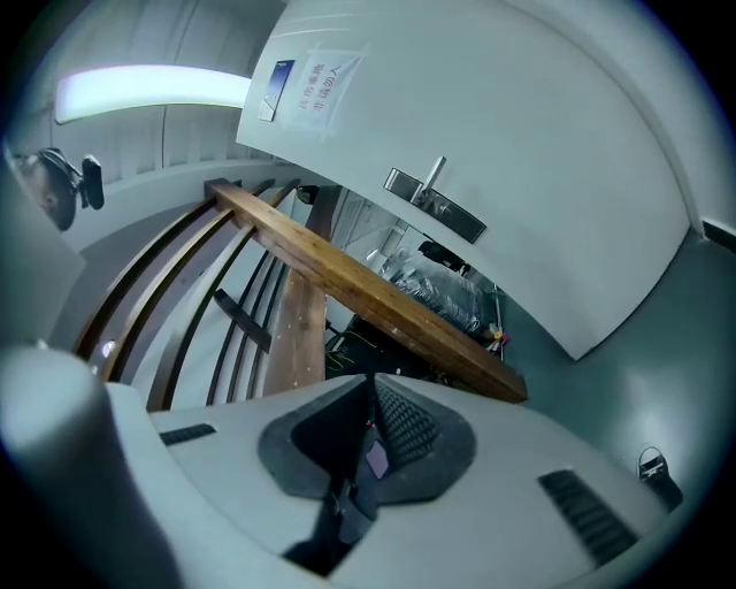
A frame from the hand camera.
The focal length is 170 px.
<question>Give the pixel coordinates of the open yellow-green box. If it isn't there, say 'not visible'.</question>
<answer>not visible</answer>
<question>how far is it point (225, 376) to point (208, 277)
(Unit: centimeters)</question>
<answer>153.1 cm</answer>
